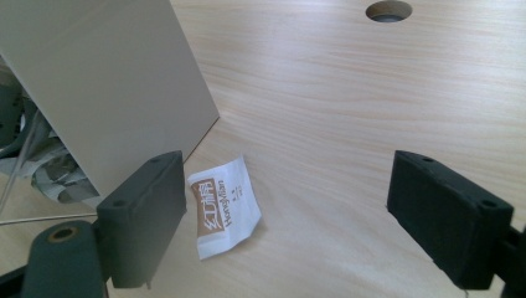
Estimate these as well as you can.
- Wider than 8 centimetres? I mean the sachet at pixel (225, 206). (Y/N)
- N
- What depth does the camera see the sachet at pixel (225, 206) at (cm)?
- approx. 19.9 centimetres
